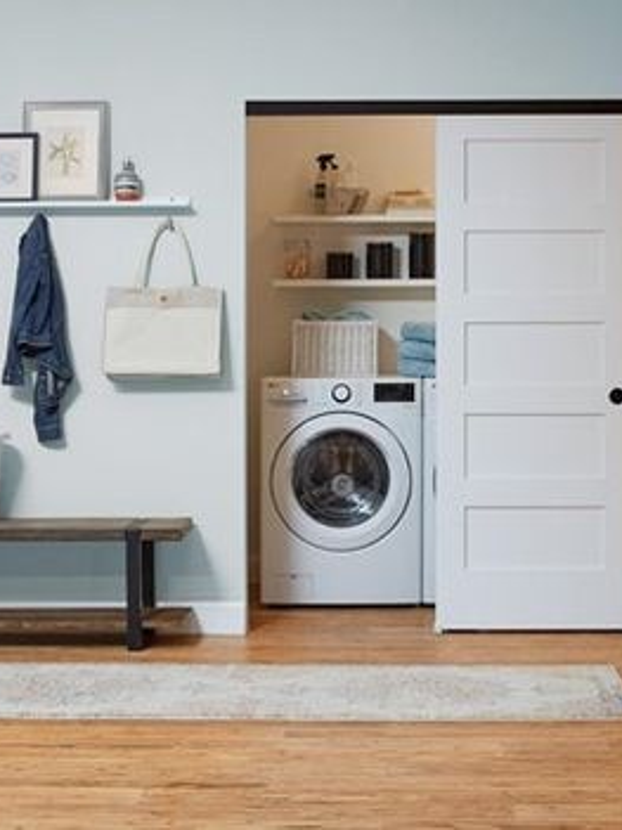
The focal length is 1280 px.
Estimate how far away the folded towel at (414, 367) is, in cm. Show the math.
Endpoints: (397, 368), (435, 369)
Actual size ≈ 15.9 cm
Size in pixels = √((435 - 397)² + (369 - 368)²) = 38 px
Depth = focal length · actual size / size in pixels = 1280 · 15.9 / 38 = 535.6 cm
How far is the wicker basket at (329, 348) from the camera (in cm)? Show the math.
Endpoints: (291, 348), (378, 348)
Actual size ≈ 38.2 cm
Size in pixels = 378 - 291 = 87 px
Depth = focal length · actual size / size in pixels = 1280 · 38.2 / 87 = 562.0 cm
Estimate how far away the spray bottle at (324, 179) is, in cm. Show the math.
Endpoints: (328, 152), (323, 213)
Actual size ≈ 28.2 cm
Size in pixels = √((328 - 323)² + (213 - 152)²) = 61 px
Depth = focal length · actual size / size in pixels = 1280 · 28.2 / 61 = 591.7 cm
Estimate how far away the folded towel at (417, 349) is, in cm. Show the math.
Endpoints: (399, 348), (435, 352)
Actual size ≈ 15.2 cm
Size in pixels = √((435 - 399)² + (352 - 348)²) = 36 px
Depth = focal length · actual size / size in pixels = 1280 · 15.2 / 36 = 540.4 cm
